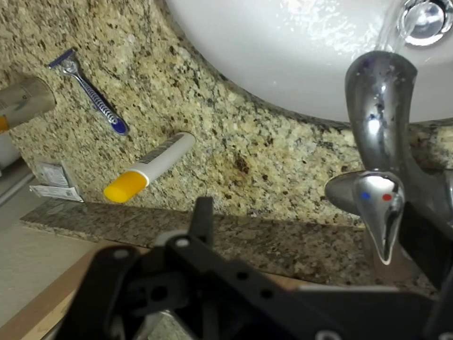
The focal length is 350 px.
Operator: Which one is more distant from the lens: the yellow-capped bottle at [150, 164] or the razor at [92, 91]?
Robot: the razor
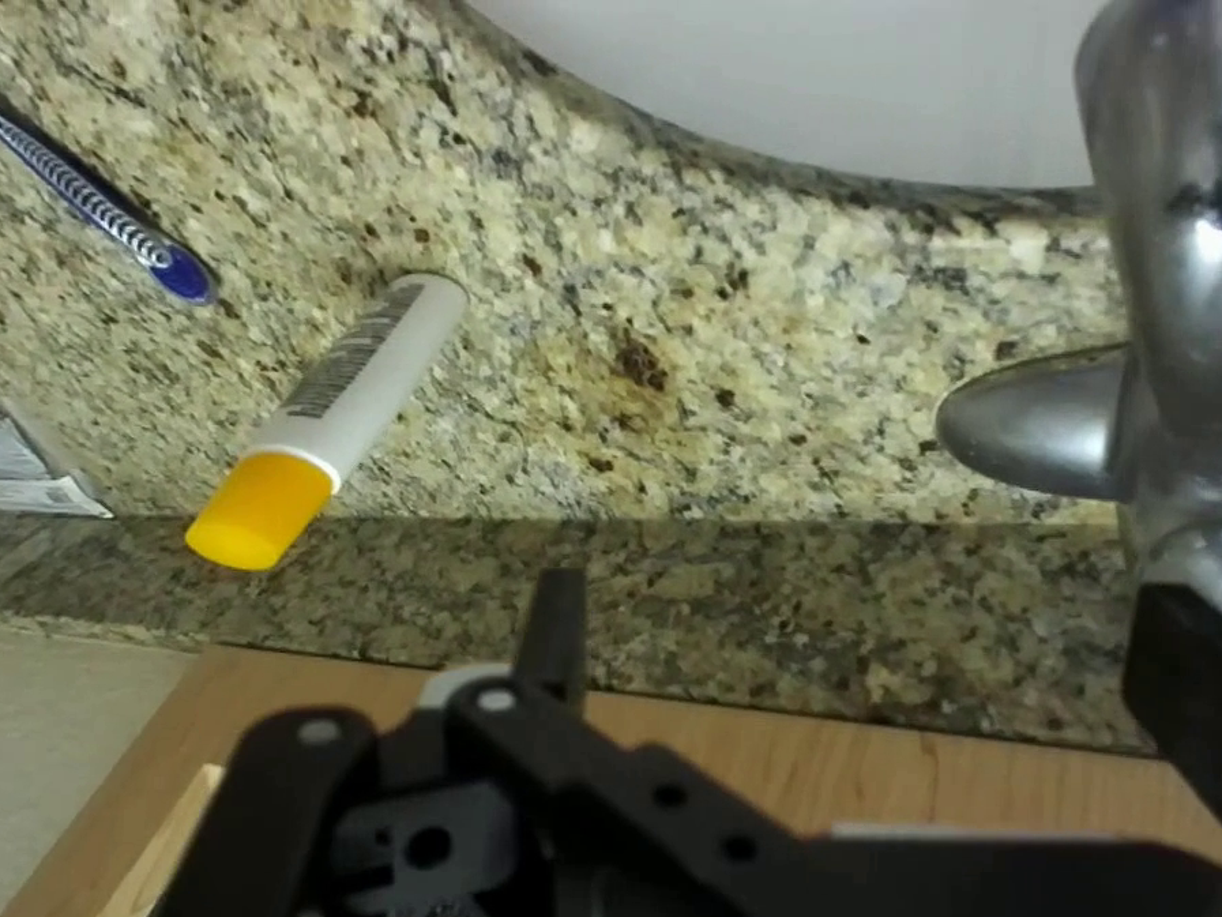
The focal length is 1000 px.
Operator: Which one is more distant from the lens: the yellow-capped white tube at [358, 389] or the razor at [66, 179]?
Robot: the razor
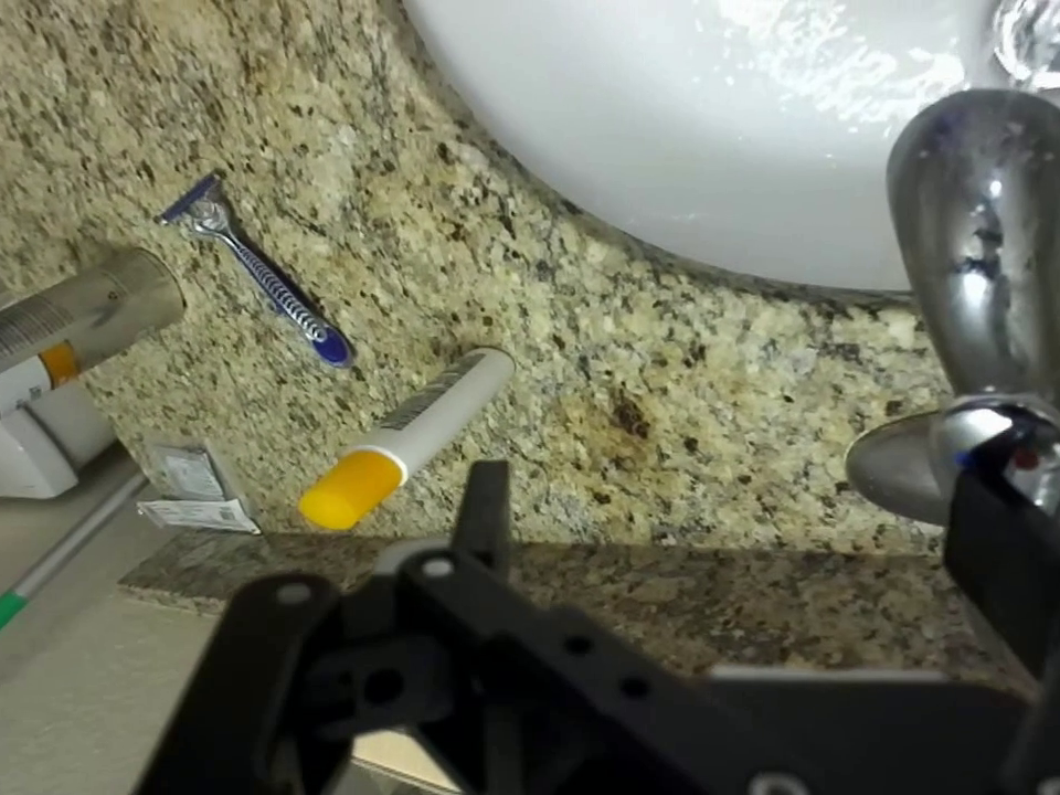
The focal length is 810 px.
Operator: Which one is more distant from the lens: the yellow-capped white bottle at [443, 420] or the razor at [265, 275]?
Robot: the razor
